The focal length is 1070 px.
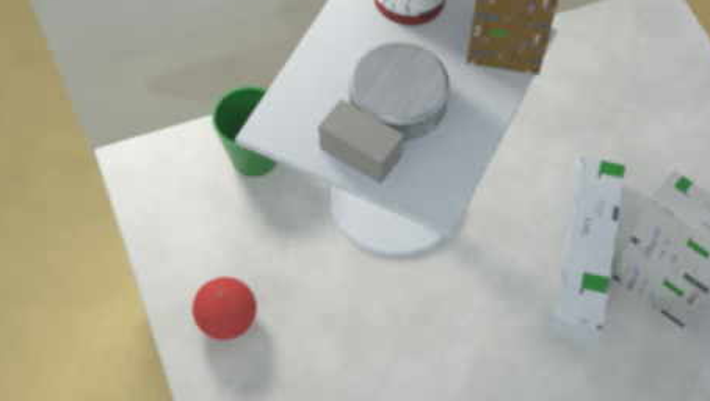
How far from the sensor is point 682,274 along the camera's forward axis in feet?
3.21

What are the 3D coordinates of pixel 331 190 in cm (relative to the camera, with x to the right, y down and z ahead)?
(-2.4, -1.1, 111.6)

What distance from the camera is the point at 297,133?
0.91 metres

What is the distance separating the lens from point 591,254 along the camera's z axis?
3.427 feet

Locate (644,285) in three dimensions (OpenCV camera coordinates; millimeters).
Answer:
(288, 85, 1040)

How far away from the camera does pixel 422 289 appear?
1.07 m

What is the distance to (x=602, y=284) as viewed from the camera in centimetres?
102.9

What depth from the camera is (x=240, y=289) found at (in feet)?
3.33

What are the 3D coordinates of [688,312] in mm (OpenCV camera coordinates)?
(325, 110, 1017)

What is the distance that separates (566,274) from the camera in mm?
1034

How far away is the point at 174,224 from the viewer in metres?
1.10

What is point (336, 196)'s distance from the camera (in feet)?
3.65

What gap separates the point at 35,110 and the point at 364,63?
119.9 centimetres
